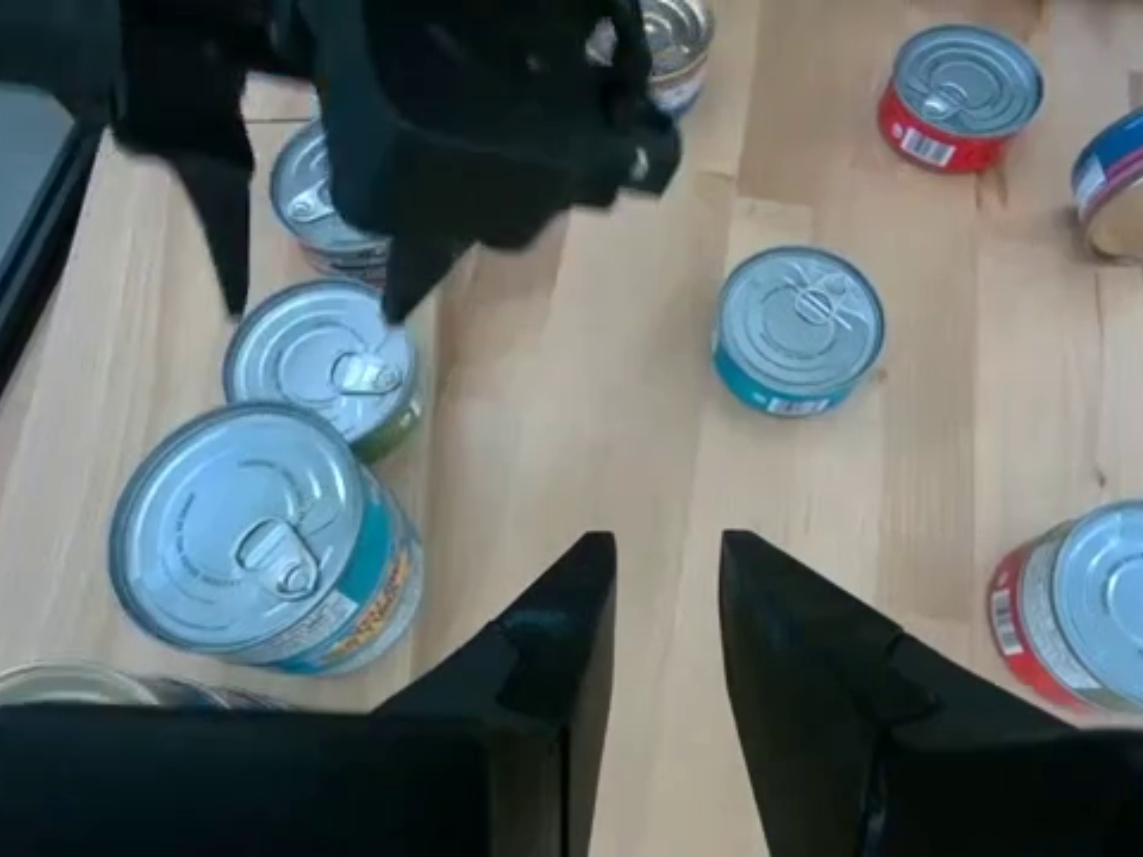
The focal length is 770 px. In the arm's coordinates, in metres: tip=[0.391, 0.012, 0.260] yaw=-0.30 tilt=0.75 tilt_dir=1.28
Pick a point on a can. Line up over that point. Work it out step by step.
Can: pixel (1134, 627)
Going straight down, the gripper lands at: (616, 703)
Error right in the picture ≈ 0.210 m
Error up in the picture ≈ 0.023 m
Picture right, in the arm's axes = (cos(yaw), sin(yaw)) = (cos(-0.30), sin(-0.30)) = (0.955, -0.296)
Picture up, in the arm's axes = (-sin(yaw), cos(yaw)) = (0.296, 0.955)
Move = error right * picture right + error up * picture up = 0.210 * (0.955, -0.296) + 0.023 * (0.296, 0.955) = (0.207, -0.040) m
Goal = tip + move = (0.391, 0.012) + (0.207, -0.040) = (0.598, -0.028) m
Length of the move = sqrt(0.207^2 + (-0.040)^2) = 0.211 m
Lined up before the move (within 0.02 m)? 0.211 >= 0.02, so no
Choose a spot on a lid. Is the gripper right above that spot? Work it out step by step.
Lid: pixel (320, 355)
Going straight down, the gripper lands at: (616, 703)
Error right in the picture ≈ -0.128 m
Error up in the picture ≈ 0.138 m
Picture right, in the arm's axes = (cos(yaw), sin(yaw)) = (cos(-0.30), sin(-0.30)) = (0.955, -0.296)
Picture up, in the arm's axes = (-sin(yaw), cos(yaw)) = (0.296, 0.955)
Move = error right * picture right + error up * picture up = -0.128 * (0.955, -0.296) + 0.138 * (0.296, 0.955) = (-0.081, 0.170) m
Goal = tip + move = (0.391, 0.012) + (-0.081, 0.170) = (0.310, 0.182) m
Length of the move = sqrt((-0.081)^2 + 0.170^2) = 0.188 m
Lined up (within 0.02 m)? 0.188 >= 0.02, so no
